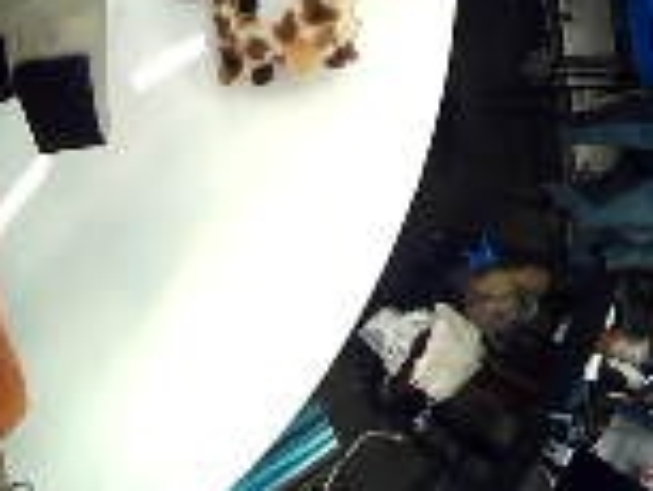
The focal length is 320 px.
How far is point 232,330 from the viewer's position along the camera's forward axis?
263mm

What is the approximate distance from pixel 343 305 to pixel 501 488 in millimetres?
829

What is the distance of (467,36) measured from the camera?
3.889ft

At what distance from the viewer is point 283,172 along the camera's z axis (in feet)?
0.827

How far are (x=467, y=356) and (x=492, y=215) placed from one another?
0.793 m

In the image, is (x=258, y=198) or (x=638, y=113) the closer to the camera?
(x=258, y=198)

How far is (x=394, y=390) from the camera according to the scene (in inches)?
45.11

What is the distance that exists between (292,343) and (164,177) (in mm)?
170

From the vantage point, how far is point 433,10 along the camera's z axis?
0.856 feet

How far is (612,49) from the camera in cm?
128.7

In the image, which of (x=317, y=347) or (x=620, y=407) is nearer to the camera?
(x=317, y=347)

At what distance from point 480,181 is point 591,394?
3.612ft

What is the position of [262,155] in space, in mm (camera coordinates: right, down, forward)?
(-50, -65, 242)

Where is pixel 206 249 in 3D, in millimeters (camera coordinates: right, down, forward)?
(-88, 3, 240)

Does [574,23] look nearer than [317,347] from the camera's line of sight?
No

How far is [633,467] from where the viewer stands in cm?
59.1

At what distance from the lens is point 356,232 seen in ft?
0.964

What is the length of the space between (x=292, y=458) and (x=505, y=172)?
1652mm

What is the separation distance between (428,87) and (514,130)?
1569 mm

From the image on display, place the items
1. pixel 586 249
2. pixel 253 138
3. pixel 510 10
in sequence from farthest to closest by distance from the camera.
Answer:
1. pixel 510 10
2. pixel 586 249
3. pixel 253 138

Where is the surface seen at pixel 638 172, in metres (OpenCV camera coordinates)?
(1.157, -0.298, 0.812)

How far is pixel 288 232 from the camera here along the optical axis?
0.873 feet

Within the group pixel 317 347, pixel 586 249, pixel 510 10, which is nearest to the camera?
pixel 317 347
